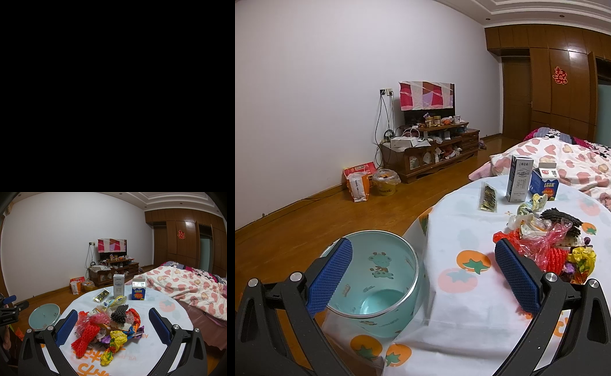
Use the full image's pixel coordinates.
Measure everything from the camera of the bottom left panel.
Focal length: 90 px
Estimate depth: the round table at (x=176, y=318).
Somewhere near 0.28 m.
So how much further back is the blue carton at (x=138, y=291) than the yellow wrapper at (x=117, y=338), then?
About 0.26 m.
Estimate the camera's range to the flat gold packet at (x=102, y=296).
Around 0.47 m.
How far is the white milk carton at (x=119, y=286) from where the picture was taken?
It's about 0.45 m away.
